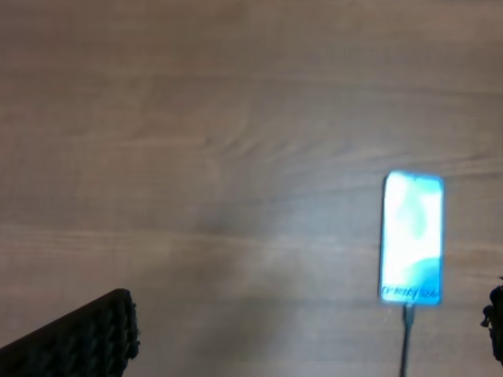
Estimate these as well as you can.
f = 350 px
**Which way to the phone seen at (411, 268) from the tool tip, left or right?**
Right.

**For this image, determine the depth of the phone.**
42.0 cm.

